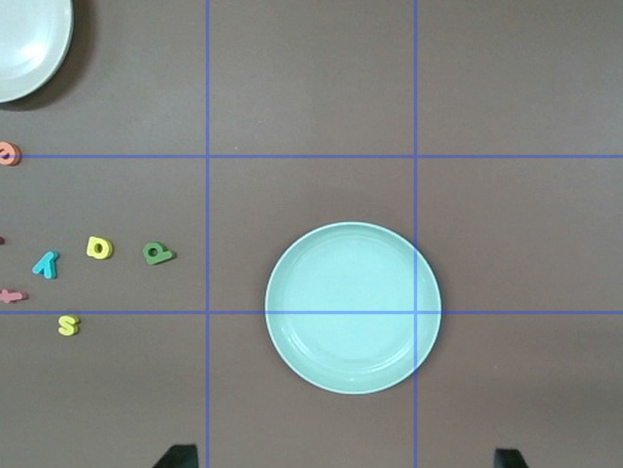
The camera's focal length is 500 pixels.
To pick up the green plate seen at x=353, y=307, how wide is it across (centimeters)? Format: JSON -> {"estimate_cm": 20.0}
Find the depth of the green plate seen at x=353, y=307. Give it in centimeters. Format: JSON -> {"estimate_cm": 58.8}
